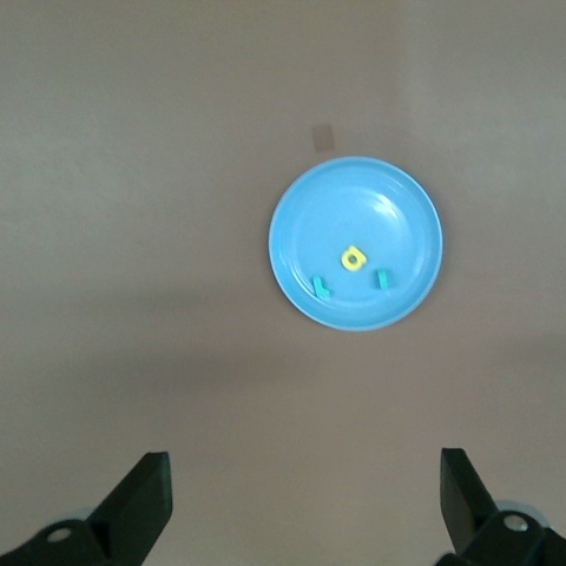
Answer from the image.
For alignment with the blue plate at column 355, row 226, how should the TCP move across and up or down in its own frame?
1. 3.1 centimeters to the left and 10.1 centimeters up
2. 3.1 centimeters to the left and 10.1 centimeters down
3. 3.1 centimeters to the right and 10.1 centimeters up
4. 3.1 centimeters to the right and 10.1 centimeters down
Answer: 3. 3.1 centimeters to the right and 10.1 centimeters up
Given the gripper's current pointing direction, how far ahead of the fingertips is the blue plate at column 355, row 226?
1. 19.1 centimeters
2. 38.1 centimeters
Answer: 2. 38.1 centimeters
